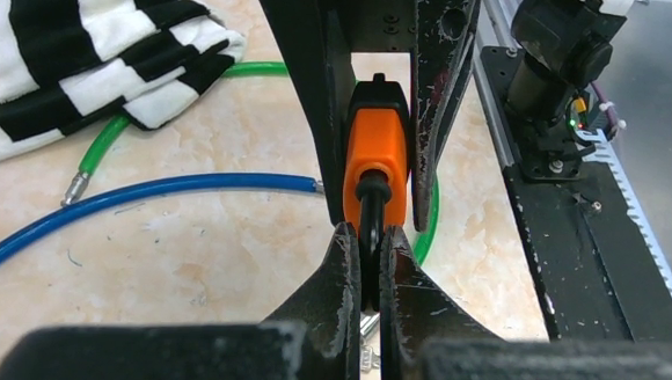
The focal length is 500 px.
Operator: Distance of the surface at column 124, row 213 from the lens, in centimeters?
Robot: 41.0
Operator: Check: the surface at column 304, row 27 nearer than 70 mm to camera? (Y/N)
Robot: N
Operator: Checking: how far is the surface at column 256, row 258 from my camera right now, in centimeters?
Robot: 39.9
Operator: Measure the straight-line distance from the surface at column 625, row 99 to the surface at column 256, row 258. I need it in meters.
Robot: 0.466
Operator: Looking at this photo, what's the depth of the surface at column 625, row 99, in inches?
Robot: 22.2
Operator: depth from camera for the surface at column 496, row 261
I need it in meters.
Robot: 0.421
